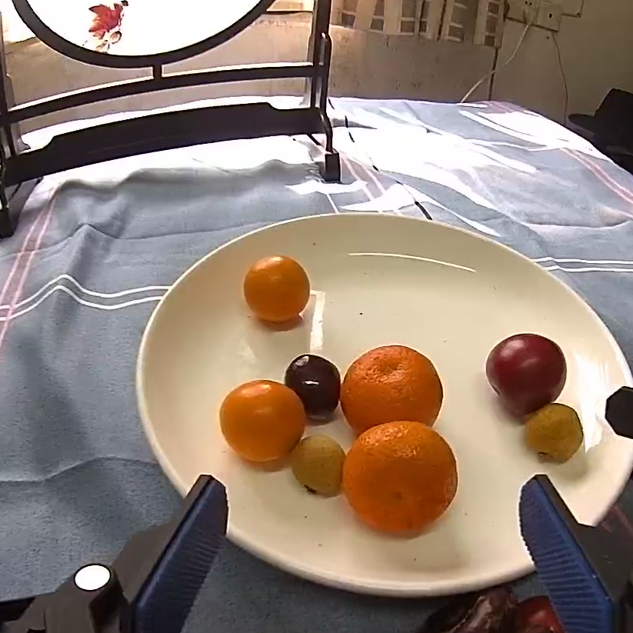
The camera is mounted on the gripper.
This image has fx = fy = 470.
Query: Considering only width, is the smaller orange seen at (x=260, y=414) too wide to pass between fingers opened to 20 millimetres? True or false?
Result: true
Query: To land on the white plate seen at (x=435, y=288), should the large orange seen at (x=401, y=476) move up or down on screen?
Result: up
Query: To place the white plate seen at (x=435, y=288) at the smaller orange seen at (x=260, y=414), would a person move it down or up in the picture?
Result: down
Query: With the white plate seen at (x=435, y=288) as the destination, does the smaller orange seen at (x=260, y=414) travel closer to the camera or farther from the camera?
Result: farther
Query: Would carrying the white plate seen at (x=435, y=288) to the large orange seen at (x=401, y=476) move it farther from the camera or closer to the camera?
Result: closer
Query: Would a person carrying the smaller orange seen at (x=260, y=414) over to the white plate seen at (x=435, y=288) have to move it toward the right or the left side of the photo?
Result: right
